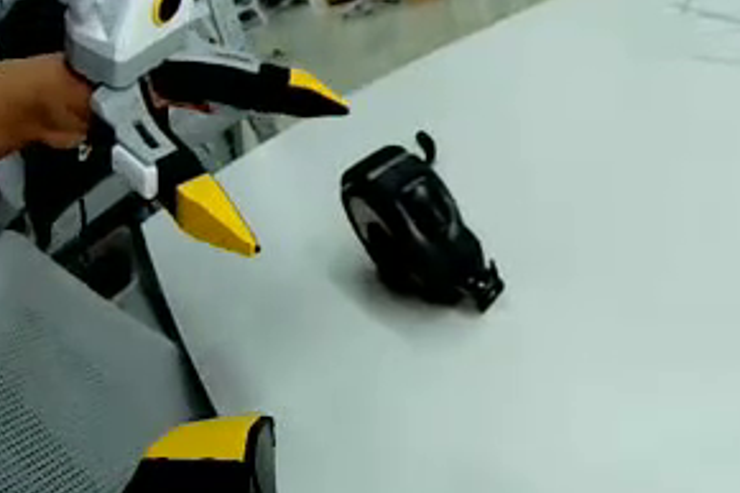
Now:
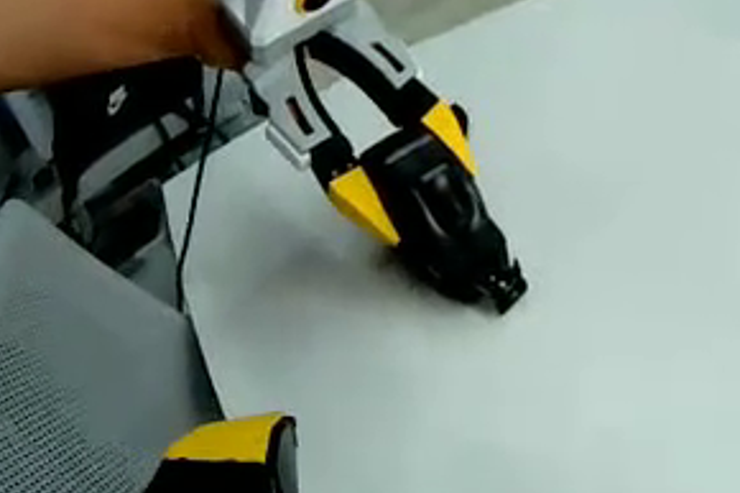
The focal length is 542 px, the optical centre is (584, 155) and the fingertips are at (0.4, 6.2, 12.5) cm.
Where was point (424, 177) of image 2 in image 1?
[405, 189]
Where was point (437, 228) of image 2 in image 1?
[419, 236]
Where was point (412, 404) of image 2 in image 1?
[402, 400]
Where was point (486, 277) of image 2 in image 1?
[465, 279]
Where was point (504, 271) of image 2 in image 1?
[482, 272]
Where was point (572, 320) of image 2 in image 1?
[553, 324]
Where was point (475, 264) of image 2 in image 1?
[456, 267]
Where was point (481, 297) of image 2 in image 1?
[461, 298]
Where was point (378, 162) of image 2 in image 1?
[362, 178]
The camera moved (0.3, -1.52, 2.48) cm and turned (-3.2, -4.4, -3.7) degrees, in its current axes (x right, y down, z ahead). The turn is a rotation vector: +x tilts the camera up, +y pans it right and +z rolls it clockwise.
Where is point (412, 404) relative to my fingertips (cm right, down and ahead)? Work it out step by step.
Match in image 1: (402, 400)
Lens distortion: significant, but it mostly cancels in the depth
Without the rotation = (402, 400) rotated by (3.2, 4.4, 3.7) degrees = (437, 349)
Shift in y = 349 - 404 = -55 px
Pixels from centre = 349 - 155 = 194 px
Depth = (focal length * move down - pixels from centre * move ahead) / shift = (542 * (-1.52) - 194 * 2.48) / (-55) = (-823.84 - 481.12) / (-55) = -1304.96 / (-55) = 23.7 cm
Right of the camera: about -8.4 cm
Down from the camera: about 12.3 cm
From the fingertips = (right, down, depth) - fingertips = (-8.4, 12.3, 23.7) - (0.4, 6.2, 12.5) = (-8.8, 6.1, 11.2) cm
If I closed now, would that point be between the fingertips? no
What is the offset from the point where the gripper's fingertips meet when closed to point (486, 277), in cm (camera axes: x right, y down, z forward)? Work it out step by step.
Match in image 1: (465, 279)
Lens distortion: small
Without the rotation = (465, 279) rotated by (3.2, 4.4, 3.7) degrees = (502, 240)
Shift in y = 240 - 277 = -37 px
Pixels from centre = 240 - 155 = 85 px
Depth = (focal length * move down - pixels from centre * move ahead) / shift = (542 * (-1.52) - 85 * 2.48) / (-37) = (-823.84 - 210.8) / (-37) = -1034.64 / (-37) = 28.0 cm
Right of the camera: about -5.2 cm
Down from the camera: about 6.5 cm
From the fingertips = (right, down, depth) - fingertips = (-5.2, 6.5, 28.0) - (0.4, 6.2, 12.5) = (-5.6, 0.3, 15.5) cm
If I closed now, would that point be between the fingertips? no
